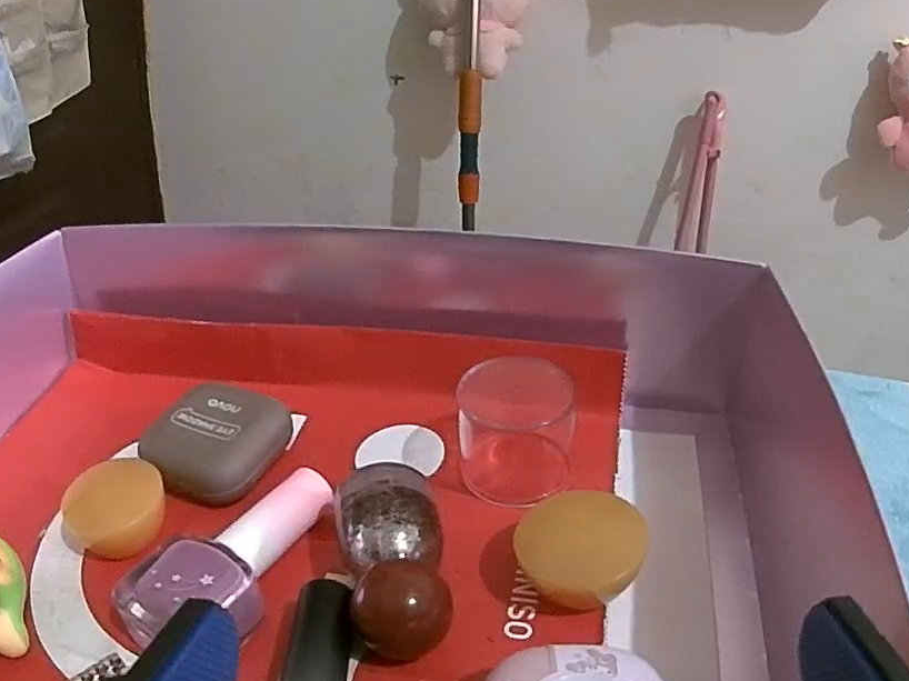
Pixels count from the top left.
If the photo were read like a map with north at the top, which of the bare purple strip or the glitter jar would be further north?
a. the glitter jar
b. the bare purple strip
a
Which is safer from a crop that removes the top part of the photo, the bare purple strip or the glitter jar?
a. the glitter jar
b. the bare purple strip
b
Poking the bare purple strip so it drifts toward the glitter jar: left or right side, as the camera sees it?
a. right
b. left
a
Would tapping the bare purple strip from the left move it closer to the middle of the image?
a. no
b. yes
a
